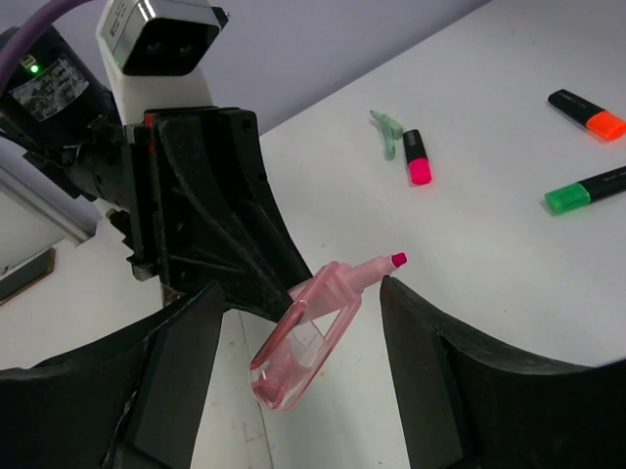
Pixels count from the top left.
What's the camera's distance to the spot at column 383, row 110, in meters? 0.626
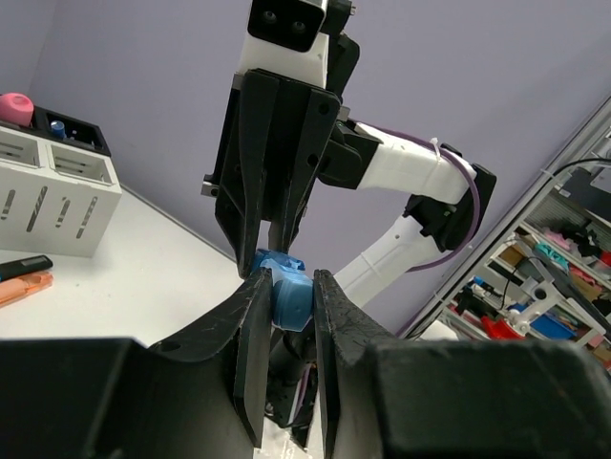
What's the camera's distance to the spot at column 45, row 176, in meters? 0.472
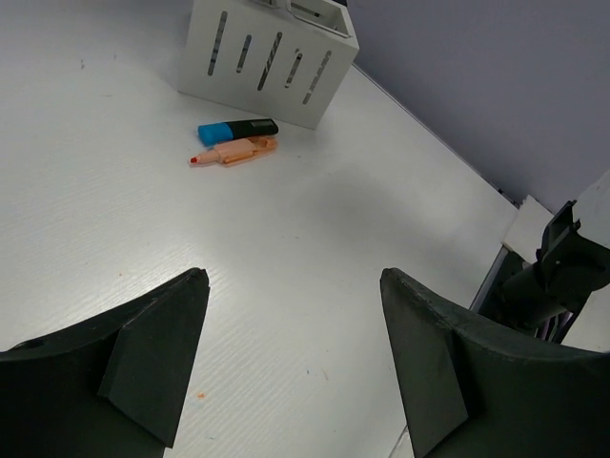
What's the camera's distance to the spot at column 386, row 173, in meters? 0.539
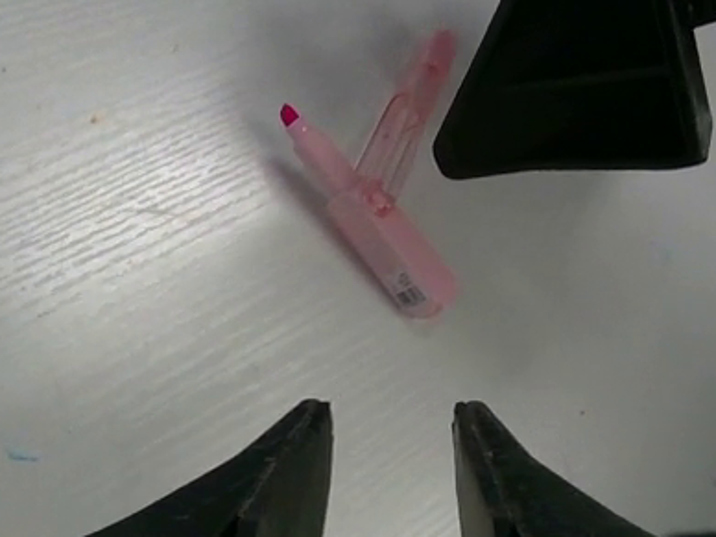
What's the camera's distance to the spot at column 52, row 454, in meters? 0.192
